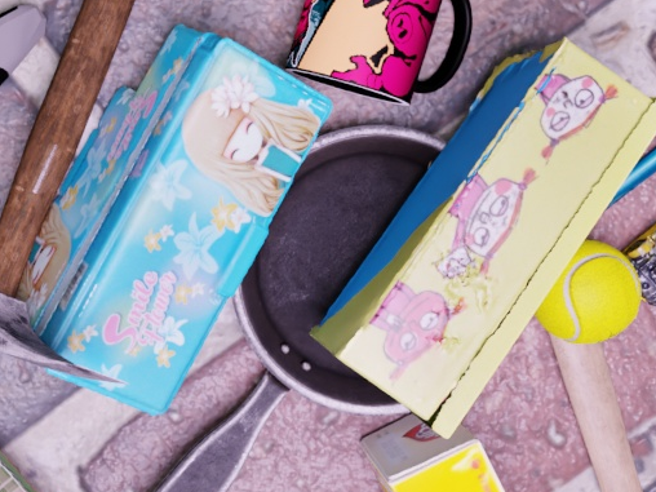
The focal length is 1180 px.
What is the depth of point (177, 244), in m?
0.715
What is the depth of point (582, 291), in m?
0.705
